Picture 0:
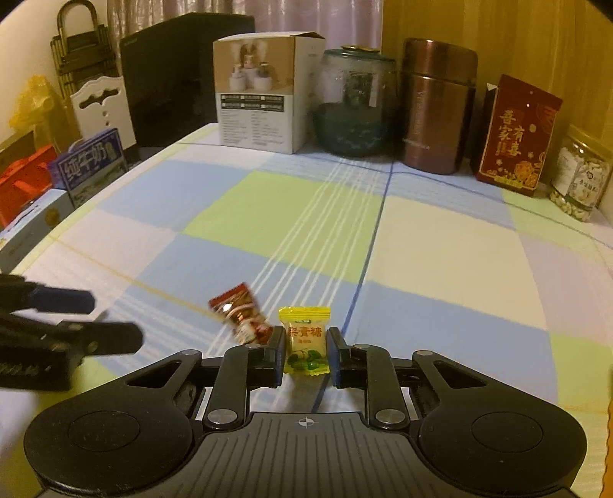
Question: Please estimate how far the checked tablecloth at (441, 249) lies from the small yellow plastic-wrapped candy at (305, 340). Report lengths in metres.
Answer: 0.180

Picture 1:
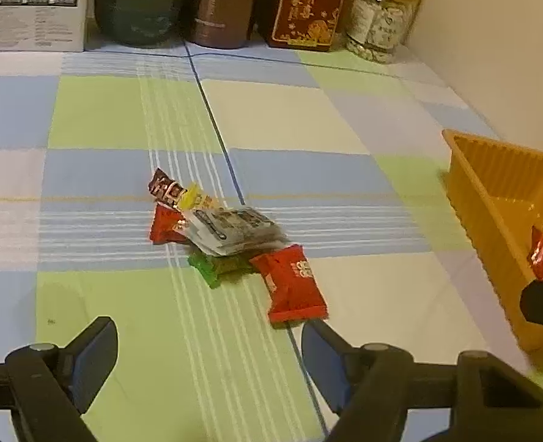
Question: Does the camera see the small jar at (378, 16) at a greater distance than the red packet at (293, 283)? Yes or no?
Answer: yes

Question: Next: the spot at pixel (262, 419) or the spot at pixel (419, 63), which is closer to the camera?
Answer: spot at pixel (262, 419)

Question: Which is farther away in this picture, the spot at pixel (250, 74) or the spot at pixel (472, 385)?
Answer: spot at pixel (250, 74)

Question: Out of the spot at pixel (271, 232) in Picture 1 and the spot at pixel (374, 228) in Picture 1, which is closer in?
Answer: spot at pixel (271, 232) in Picture 1

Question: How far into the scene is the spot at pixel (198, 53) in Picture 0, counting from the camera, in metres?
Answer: 0.506

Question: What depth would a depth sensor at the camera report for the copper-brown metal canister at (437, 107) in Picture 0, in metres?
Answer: 0.319

